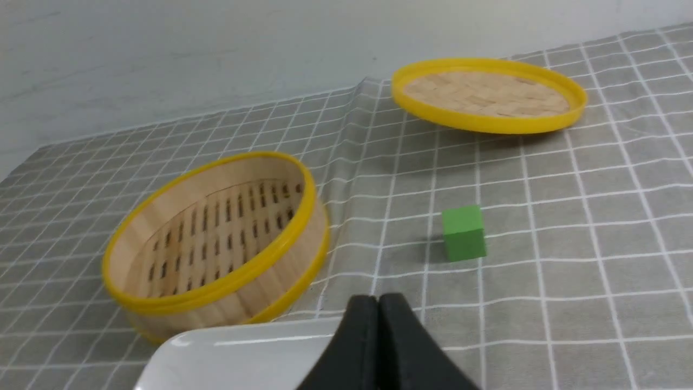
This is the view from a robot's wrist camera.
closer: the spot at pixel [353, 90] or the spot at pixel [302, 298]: The spot at pixel [302, 298].
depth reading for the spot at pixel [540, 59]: 72.5 centimetres.
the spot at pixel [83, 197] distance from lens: 79.5 centimetres.
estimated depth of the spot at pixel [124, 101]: 97.0 centimetres.
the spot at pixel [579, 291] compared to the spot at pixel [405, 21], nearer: The spot at pixel [579, 291].
